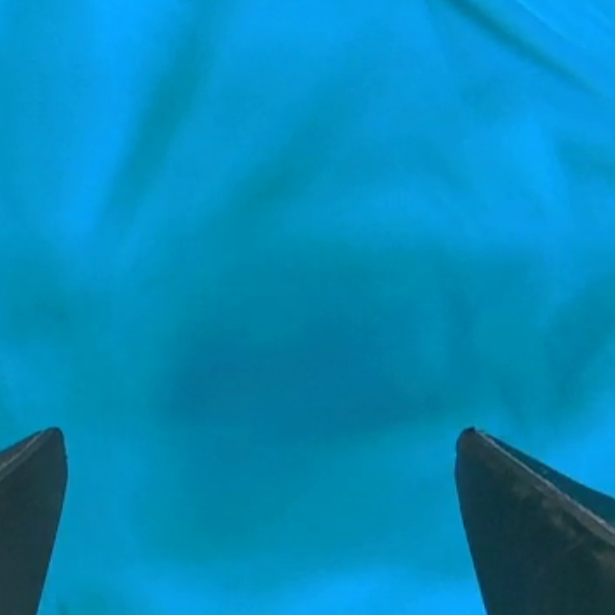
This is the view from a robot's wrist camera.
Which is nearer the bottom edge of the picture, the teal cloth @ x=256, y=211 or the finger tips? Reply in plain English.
The finger tips are closer to the bottom edge than the teal cloth @ x=256, y=211.

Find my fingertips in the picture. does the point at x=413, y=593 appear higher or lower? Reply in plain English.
The point at x=413, y=593 is lower in the picture.

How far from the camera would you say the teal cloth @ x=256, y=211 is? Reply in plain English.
Approximately 18.3 cm.

